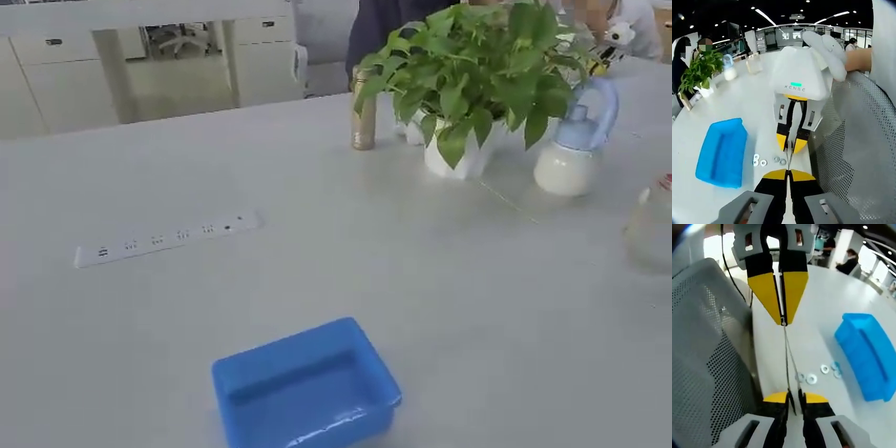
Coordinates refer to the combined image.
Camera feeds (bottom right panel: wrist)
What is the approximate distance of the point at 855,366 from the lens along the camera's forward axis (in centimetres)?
13.4

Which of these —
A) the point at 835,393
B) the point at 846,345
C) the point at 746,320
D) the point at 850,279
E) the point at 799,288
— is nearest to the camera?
the point at 799,288

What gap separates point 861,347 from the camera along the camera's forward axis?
0.390 ft

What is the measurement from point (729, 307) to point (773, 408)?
0.176 meters

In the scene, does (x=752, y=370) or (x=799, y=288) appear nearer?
(x=799, y=288)

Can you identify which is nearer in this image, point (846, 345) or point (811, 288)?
point (846, 345)

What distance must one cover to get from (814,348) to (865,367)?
96 mm

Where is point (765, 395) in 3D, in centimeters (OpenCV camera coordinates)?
(-2.7, 8.0, 11.7)

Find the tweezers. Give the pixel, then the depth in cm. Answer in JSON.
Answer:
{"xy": [787, 359], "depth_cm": 15.0}

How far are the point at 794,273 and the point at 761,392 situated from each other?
6.04 inches

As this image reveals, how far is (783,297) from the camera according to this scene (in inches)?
3.23

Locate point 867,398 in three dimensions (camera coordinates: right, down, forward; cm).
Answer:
(14.2, 10.6, 9.8)

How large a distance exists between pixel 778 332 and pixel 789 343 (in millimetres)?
29

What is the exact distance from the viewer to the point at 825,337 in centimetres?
18.3

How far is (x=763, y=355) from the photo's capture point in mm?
152

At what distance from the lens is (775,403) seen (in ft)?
0.233

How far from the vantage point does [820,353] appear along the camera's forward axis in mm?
162

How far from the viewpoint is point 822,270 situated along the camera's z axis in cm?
53.5
